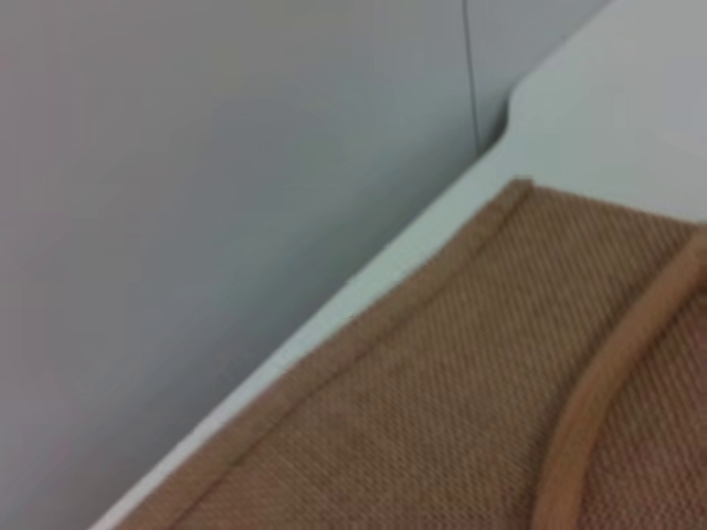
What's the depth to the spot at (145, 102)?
23.8cm or so.

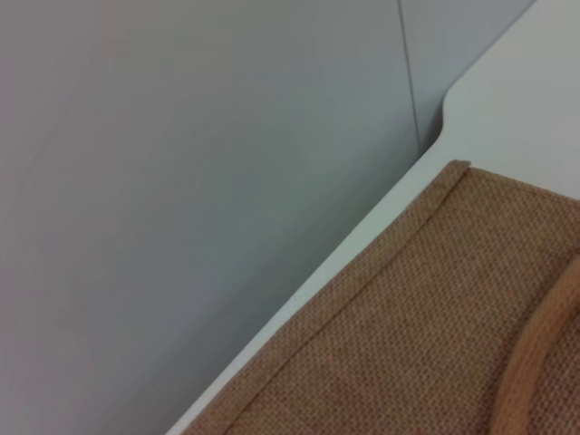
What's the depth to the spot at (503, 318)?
24.2cm or so.

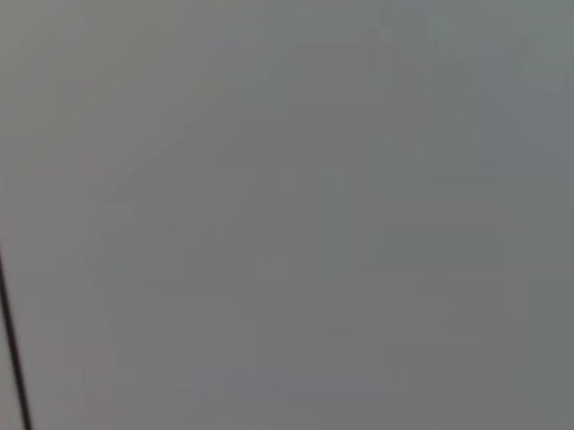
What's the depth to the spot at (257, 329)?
40.9cm or so.

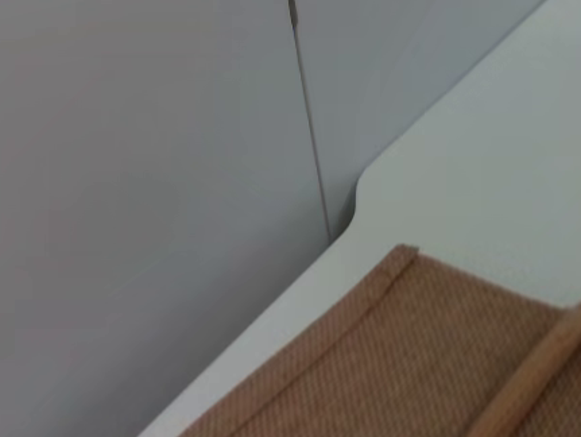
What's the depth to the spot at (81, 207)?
33.7cm or so.

